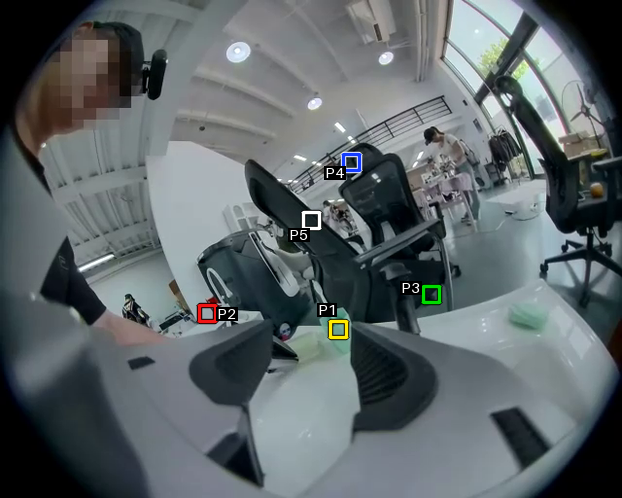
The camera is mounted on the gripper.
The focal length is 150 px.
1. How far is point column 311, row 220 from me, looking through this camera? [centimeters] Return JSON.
{"result_cm": 33.1}
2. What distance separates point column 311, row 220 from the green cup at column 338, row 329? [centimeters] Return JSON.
{"result_cm": 24.5}
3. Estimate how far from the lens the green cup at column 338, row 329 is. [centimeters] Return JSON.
{"result_cm": 27.9}
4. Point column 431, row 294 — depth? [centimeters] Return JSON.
{"result_cm": 41.4}
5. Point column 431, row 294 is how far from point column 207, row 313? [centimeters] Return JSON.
{"result_cm": 169.9}
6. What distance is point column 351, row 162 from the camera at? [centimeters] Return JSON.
{"result_cm": 81.9}
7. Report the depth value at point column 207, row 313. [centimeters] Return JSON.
{"result_cm": 118.2}
